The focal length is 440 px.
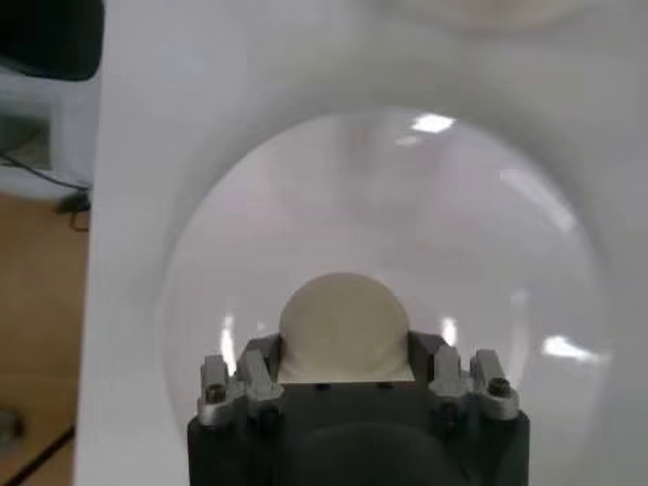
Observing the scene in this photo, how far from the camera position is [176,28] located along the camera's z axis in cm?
32.5

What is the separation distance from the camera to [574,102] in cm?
33.0

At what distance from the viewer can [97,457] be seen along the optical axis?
32.0 cm

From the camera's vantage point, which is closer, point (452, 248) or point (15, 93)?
point (452, 248)

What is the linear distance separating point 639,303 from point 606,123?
14.2 cm

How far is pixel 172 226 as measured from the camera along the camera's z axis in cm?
32.4

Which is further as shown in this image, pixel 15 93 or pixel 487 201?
pixel 15 93

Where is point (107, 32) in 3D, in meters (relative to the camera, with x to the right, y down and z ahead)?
(-0.159, -0.155, 0.324)

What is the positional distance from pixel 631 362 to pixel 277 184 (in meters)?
0.306

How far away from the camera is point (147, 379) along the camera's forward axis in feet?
1.057

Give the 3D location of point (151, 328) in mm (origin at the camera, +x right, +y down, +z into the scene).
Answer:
(-128, 63, 323)

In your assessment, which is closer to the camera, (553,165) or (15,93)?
(553,165)

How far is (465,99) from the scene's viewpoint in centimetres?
32.8

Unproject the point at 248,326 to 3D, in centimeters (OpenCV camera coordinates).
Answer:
(-5.5, 6.1, 31.9)

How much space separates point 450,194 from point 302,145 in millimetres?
113

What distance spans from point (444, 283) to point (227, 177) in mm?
175

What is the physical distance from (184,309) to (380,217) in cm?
15.5

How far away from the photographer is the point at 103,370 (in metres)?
0.322

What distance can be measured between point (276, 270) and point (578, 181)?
0.241 metres

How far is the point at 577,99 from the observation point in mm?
330

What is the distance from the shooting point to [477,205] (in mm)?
318
